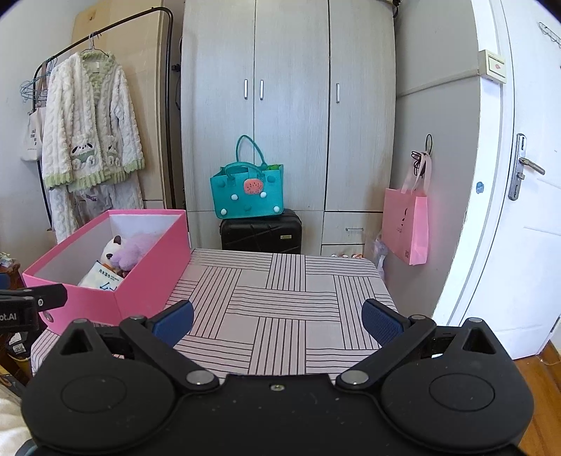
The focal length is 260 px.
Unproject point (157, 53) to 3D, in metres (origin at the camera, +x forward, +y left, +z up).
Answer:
(1.003, 0.632, 1.013)

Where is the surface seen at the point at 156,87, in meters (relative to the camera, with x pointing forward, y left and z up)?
(1.091, 0.638, 0.825)

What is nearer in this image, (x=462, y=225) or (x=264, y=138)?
(x=462, y=225)

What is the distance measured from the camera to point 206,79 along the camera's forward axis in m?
1.01

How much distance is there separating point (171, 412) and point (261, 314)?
1.194ft

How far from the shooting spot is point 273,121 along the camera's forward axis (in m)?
1.12

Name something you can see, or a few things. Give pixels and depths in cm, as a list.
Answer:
- black suitcase (261, 232): 110.3 cm
- teal handbag (247, 191): 105.7 cm

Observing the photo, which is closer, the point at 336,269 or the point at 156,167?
the point at 336,269

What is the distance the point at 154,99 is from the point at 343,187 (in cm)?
110.4

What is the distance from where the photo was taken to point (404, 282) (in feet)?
3.56

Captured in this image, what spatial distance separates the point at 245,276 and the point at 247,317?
11.7 centimetres

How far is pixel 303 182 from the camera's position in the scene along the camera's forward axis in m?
1.25

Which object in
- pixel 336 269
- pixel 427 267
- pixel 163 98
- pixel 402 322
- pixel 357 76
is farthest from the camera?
pixel 163 98

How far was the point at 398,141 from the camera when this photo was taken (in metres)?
1.15

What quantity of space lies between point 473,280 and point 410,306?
1.112ft

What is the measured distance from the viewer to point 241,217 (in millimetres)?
1126

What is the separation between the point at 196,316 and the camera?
0.39 metres

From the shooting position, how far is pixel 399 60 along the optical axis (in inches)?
39.13
